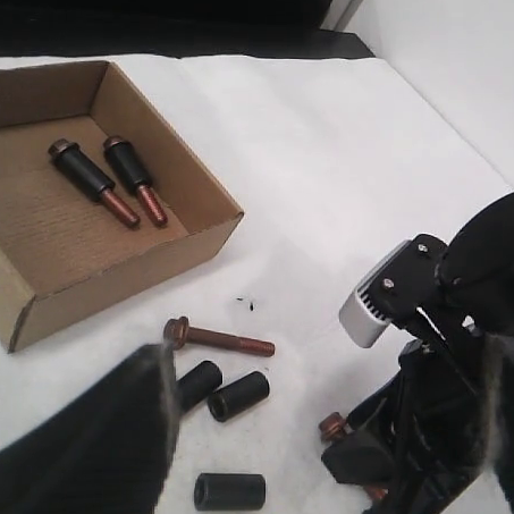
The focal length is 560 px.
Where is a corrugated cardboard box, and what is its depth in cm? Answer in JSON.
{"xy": [129, 274], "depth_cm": 31.0}
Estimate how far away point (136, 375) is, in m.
0.099
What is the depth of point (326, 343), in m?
0.402
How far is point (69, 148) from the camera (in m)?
0.366
